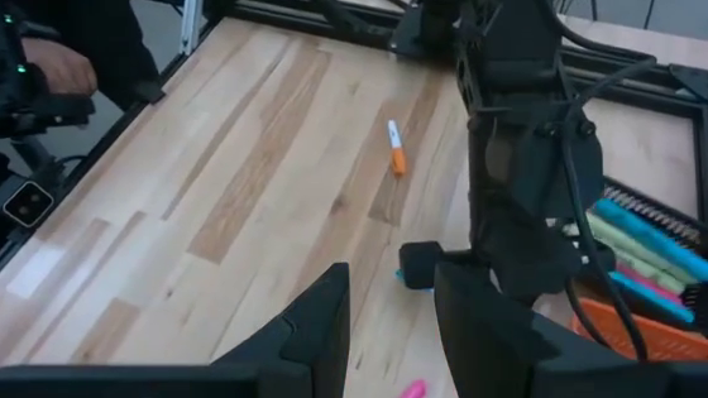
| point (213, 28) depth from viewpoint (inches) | 27 |
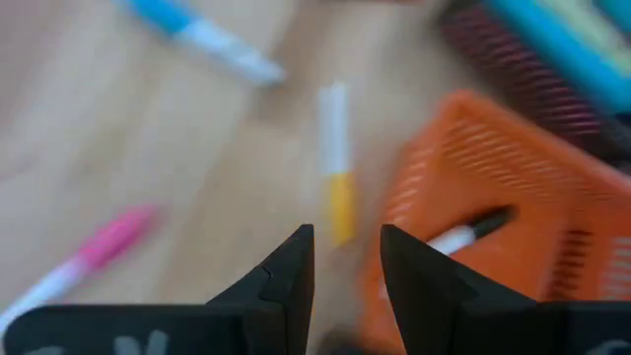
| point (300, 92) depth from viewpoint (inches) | 7 |
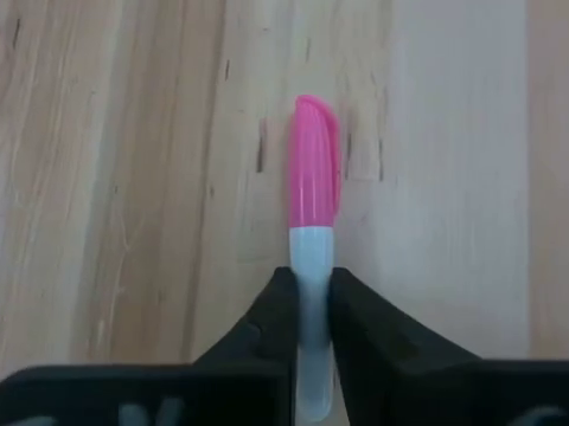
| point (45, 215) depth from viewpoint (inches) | 4 |
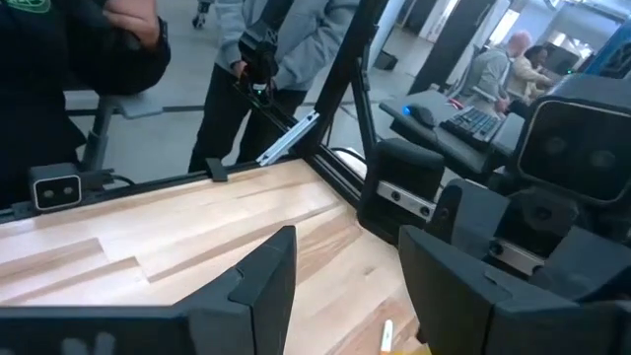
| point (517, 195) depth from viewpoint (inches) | 6 |
